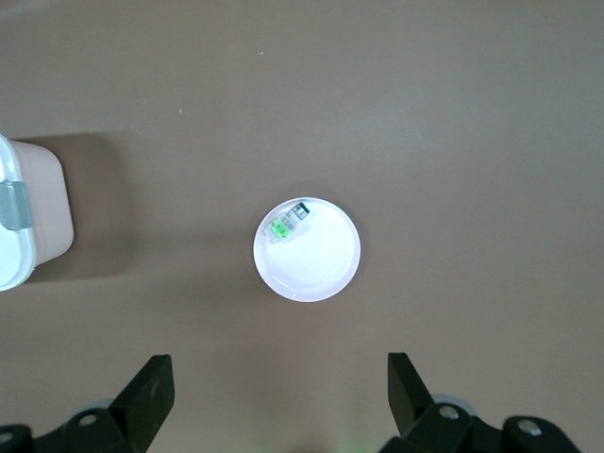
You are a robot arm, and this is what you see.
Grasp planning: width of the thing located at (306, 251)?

My estimate is 18.7 centimeters.

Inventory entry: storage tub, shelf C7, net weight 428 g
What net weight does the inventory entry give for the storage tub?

The entry gives a net weight of 428 g.

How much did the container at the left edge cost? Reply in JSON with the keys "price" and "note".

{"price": null, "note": "The photo can't show what the container cost."}

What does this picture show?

A round white dish with a small clear and green item on it sits on a plain greyish-brown surface, with part of a lidded container at the left and two black gripper fingers at the bottom.

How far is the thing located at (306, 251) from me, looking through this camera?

That's 64.9 centimeters.

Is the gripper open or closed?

The gripper is open.

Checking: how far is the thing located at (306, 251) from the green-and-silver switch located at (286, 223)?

I'd say 6.8 centimeters.

